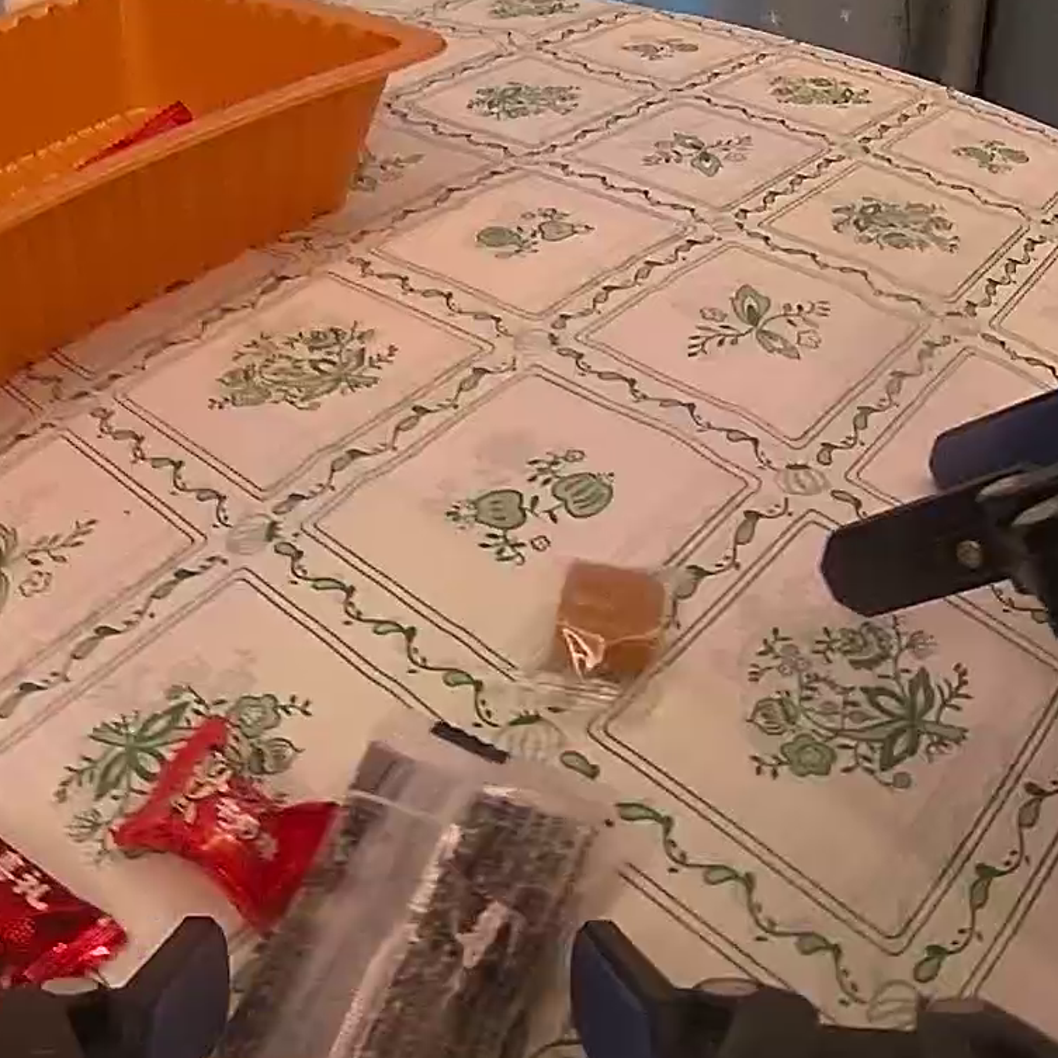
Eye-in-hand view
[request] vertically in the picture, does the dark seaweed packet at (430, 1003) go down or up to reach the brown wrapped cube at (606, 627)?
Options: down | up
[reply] up
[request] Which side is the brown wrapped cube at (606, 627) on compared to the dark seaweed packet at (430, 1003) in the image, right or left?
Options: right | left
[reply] right
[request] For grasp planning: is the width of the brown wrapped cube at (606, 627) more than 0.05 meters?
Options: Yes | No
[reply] No
